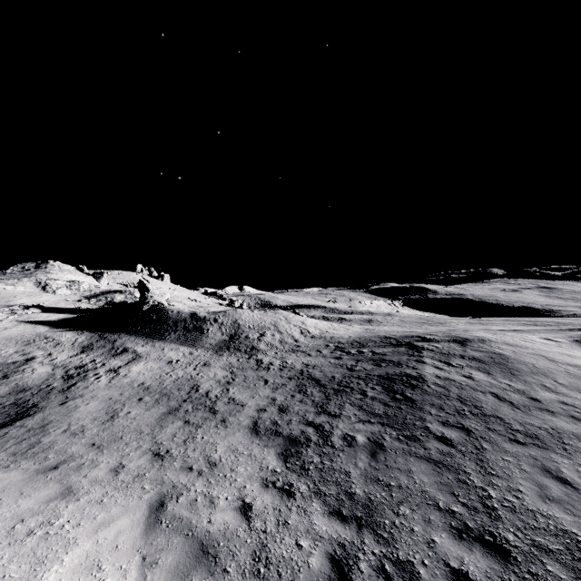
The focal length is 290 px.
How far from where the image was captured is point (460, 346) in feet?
59.2

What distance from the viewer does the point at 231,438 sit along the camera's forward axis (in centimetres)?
946

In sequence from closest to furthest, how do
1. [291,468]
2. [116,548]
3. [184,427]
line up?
[116,548], [291,468], [184,427]

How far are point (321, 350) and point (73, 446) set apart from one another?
15.4 meters

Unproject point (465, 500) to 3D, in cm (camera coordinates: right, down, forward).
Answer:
(376, 453, 626)

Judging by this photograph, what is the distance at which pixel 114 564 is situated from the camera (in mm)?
5102

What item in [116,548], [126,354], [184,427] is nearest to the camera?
[116,548]

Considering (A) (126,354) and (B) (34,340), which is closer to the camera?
(A) (126,354)

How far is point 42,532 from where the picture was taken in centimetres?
568

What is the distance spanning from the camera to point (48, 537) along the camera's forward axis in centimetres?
554

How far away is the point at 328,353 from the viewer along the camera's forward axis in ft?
67.6

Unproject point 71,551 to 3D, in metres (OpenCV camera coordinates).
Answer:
(-3.93, 4.67, 5.20)

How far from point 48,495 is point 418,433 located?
32.4 feet

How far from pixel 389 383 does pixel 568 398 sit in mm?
6313

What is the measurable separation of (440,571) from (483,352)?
557 inches

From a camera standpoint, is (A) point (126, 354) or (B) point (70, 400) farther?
(A) point (126, 354)

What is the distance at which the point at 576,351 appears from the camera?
61.0 ft

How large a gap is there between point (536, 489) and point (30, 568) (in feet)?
32.8

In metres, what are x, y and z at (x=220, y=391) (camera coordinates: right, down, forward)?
(-3.44, 4.95, 14.20)

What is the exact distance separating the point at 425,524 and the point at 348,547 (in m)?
1.65

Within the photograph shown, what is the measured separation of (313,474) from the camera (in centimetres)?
750

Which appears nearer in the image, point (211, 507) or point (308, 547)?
point (308, 547)

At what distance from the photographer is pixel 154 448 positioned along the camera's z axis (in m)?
9.09
